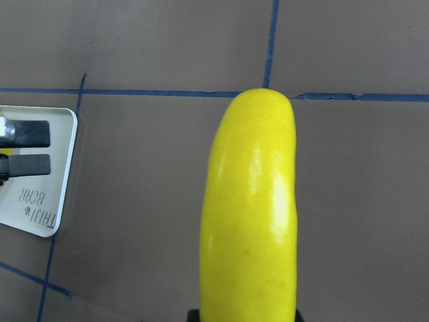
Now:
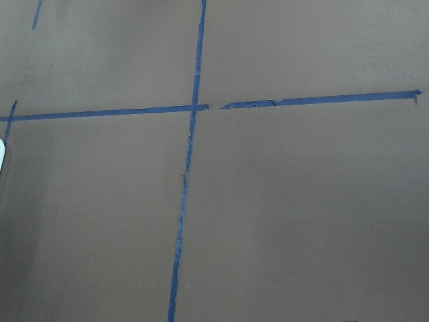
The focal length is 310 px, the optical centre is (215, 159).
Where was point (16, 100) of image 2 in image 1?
[85, 73]
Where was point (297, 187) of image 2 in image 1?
[371, 189]
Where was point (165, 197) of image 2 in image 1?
hidden
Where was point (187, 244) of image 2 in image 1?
hidden
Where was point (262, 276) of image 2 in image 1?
[326, 270]
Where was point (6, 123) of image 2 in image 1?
[76, 95]
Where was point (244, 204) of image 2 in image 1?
[313, 200]
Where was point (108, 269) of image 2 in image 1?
[177, 245]
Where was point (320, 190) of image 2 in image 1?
[395, 194]
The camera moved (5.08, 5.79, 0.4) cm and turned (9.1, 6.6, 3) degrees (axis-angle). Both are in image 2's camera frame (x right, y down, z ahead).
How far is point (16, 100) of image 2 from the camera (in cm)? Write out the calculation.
Match in image 1: (85, 73)
Lens distortion: small
With the camera's turn undone = (85, 73) rotated by (-9.1, -6.6, -3) degrees = (42, 129)
Disparity in y = 129 - 100 = 29 px
Pixels from centre = 129 - 159 = -30 px
Depth = (focal length · move down - pixels from centre · move ahead) / disparity = (310 · 5.79 - (-30) · 0.4) / 29 = (1794.9 - (-12)) / 29 = 1806.9 / 29 = 62.3 cm
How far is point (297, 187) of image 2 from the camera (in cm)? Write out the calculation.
Match in image 1: (371, 189)
Lens distortion: small
With the camera's turn undone = (371, 189) rotated by (-9.1, -6.6, -3) degrees = (334, 230)
Disparity in y = 230 - 187 = 43 px
Pixels from centre = 230 - 159 = 71 px
Depth = (focal length · move down - pixels from centre · move ahead) / disparity = (310 · 5.79 - 71 · 0.4) / 43 = (1794.9 - 28.4) / 43 = 1766.5 / 43 = 41.1 cm
